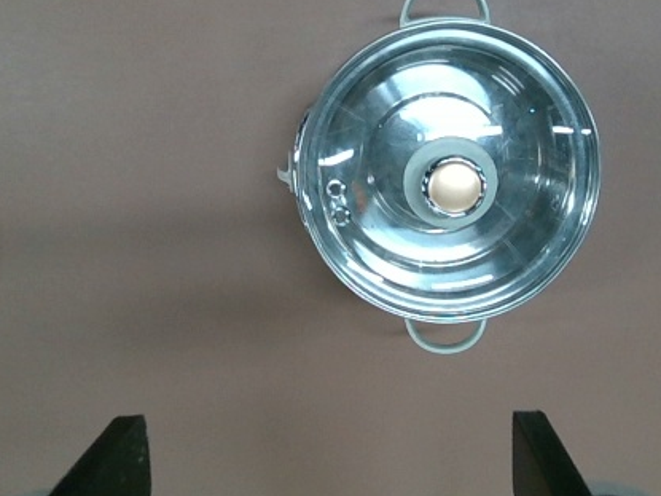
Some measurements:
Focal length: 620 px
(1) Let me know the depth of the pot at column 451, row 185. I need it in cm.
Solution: About 43.4 cm from the camera.
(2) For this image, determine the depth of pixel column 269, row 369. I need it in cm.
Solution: Pixel column 269, row 369 sits about 67.8 cm away.
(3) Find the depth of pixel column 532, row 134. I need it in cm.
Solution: Close to 54.4 cm.
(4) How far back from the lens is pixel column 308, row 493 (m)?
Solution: It's roughly 0.709 m from the lens.
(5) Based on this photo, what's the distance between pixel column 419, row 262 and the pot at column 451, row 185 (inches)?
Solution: Estimated: 6.0 in.
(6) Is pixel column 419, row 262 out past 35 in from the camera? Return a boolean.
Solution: false
